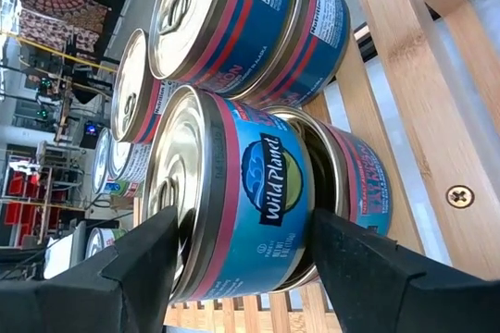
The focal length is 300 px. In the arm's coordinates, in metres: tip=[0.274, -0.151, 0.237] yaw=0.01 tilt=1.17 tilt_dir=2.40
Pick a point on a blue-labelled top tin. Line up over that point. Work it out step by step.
Blue-labelled top tin: pixel (231, 193)
Going straight down, the gripper lands at: (246, 218)
Error right in the picture ~ 0.015 m, ignoring height (the point only appears left of the landing spot because of the viewpoint)
Error up in the picture ~ 0.004 m
Picture right, in the arm's axes = (cos(yaw), sin(yaw)) = (cos(0.01), sin(0.01)) = (1.000, 0.010)
Picture up, in the arm's axes = (-sin(yaw), cos(yaw)) = (-0.010, 1.000)
Move = error right * picture right + error up * picture up = 0.015 * (1.000, 0.010) + 0.004 * (-0.010, 1.000) = (0.015, 0.004) m
Target = tip + move = (0.274, -0.151) + (0.015, 0.004) = (0.289, -0.147) m
Distance to move = sqrt(0.015**2 + 0.004**2) = 0.016 m
Lined up before the move (within 0.02 m)? 0.016 < 0.02, so yes
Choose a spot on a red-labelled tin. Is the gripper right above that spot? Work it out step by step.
Red-labelled tin: pixel (361, 180)
Going straight down, the gripper lands at: (246, 218)
Error right in the picture ~ 0.016 m
Error up in the picture ~ 0.017 m
Picture right, in the arm's axes = (cos(yaw), sin(yaw)) = (cos(0.01), sin(0.01)) = (1.000, 0.010)
Picture up, in the arm's axes = (-sin(yaw), cos(yaw)) = (-0.010, 1.000)
Move = error right * picture right + error up * picture up = 0.016 * (1.000, 0.010) + 0.017 * (-0.010, 1.000) = (0.016, 0.017) m
Target = tip + move = (0.274, -0.151) + (0.016, 0.017) = (0.290, -0.134) m
Distance to move = sqrt(0.016**2 + 0.017**2) = 0.023 m
Lined up (within 0.02 m)? 0.023 >= 0.02, so no
